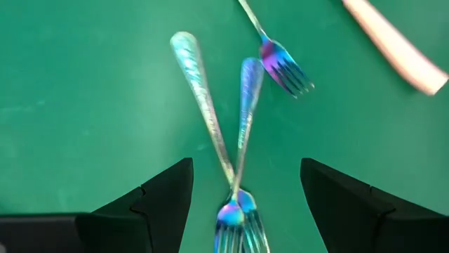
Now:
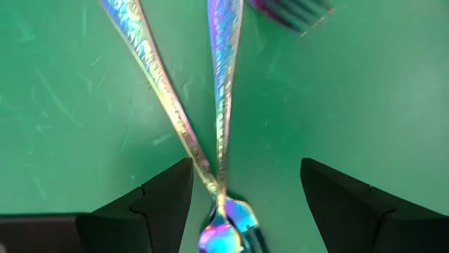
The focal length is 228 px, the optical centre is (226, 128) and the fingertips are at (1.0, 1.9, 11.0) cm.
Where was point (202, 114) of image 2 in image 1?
[229, 133]
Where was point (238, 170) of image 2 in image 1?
[249, 171]
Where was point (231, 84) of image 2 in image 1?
[250, 117]
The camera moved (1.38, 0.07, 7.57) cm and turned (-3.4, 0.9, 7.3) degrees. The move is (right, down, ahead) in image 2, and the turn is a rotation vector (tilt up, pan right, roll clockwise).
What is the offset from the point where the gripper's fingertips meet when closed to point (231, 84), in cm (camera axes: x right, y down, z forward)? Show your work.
Match in image 1: (250, 117)
Lens distortion: small
With the camera's turn undone = (250, 117) rotated by (3.4, -0.9, -7.3) degrees = (244, 101)
Parallax in y = 101 - 84 = 17 px
Pixels from centre = 101 - 128 = -27 px
Depth = (focal length × move down - pixels from centre × move ahead) / parallax = (228 × 0.07 - (-27) × 7.57) / 17 = (15.96 - (-204.39)) / 17 = 220.35 / 17 = 13.0 cm
Right of the camera = (x - centre x) × depth / focal length = (231 - 226) × 13.0 / 228 = 0.3 cm
Down from the camera = (y - centre y) × depth / focal length = (84 - 128) × 13.0 / 228 = -2.5 cm
Offset = (right, down, depth) - fingertips = (0.3, -2.5, 13.0) - (1.0, 1.9, 11.0) = (-0.7, -4.4, 2.0) cm
Between the fingers? no
